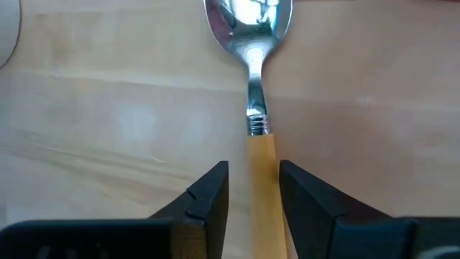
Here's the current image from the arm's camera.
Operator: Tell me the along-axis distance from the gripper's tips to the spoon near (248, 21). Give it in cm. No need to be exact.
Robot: 3
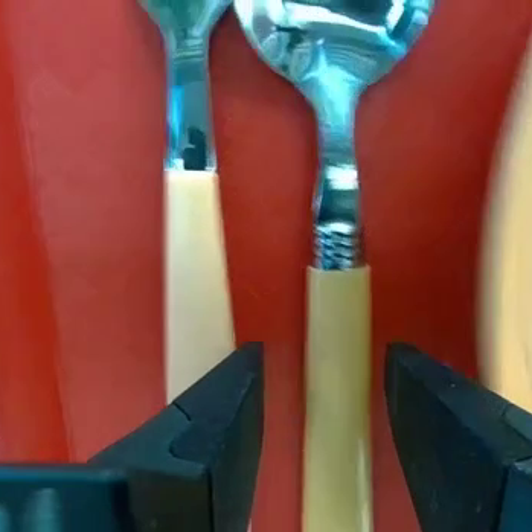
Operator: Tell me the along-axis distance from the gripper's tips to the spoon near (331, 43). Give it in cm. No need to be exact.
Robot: 1
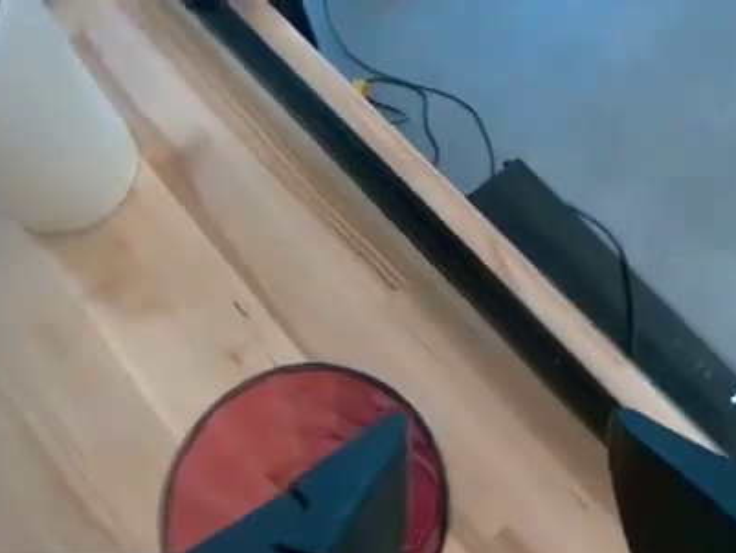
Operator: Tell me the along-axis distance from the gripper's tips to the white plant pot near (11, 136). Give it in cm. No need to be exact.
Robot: 22
